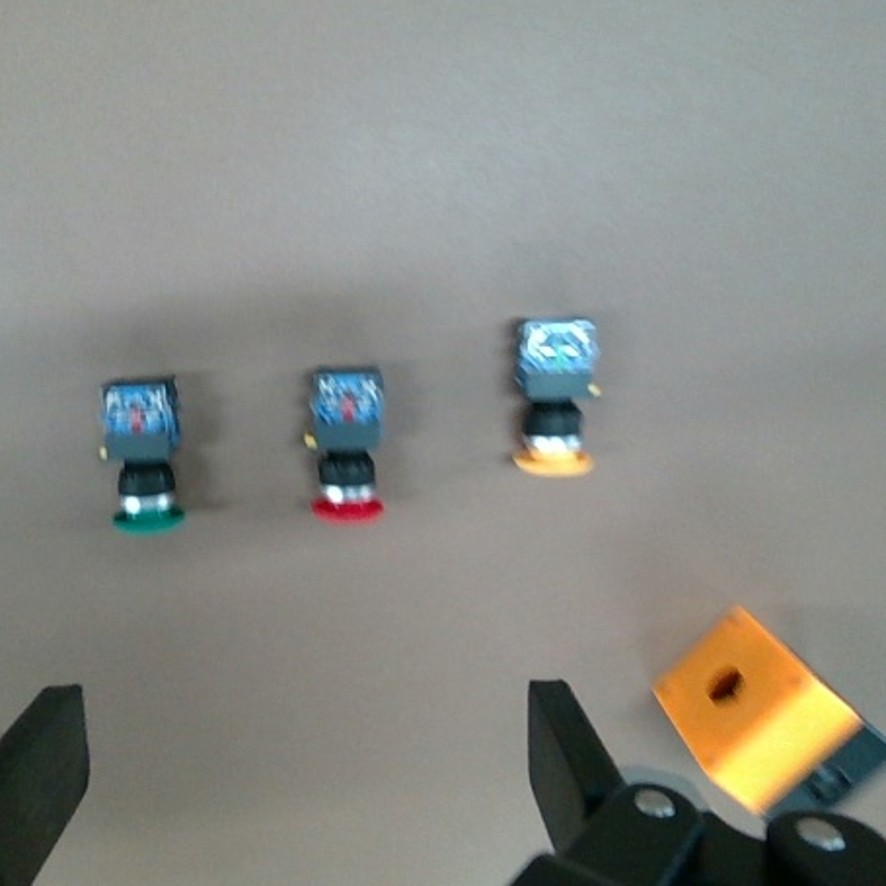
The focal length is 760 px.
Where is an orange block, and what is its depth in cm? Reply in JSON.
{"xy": [756, 705], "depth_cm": 37.3}
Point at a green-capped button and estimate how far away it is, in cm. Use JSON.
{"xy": [143, 462], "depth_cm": 39.1}
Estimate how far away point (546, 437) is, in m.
0.38
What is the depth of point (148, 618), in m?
0.43
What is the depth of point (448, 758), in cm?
45.3
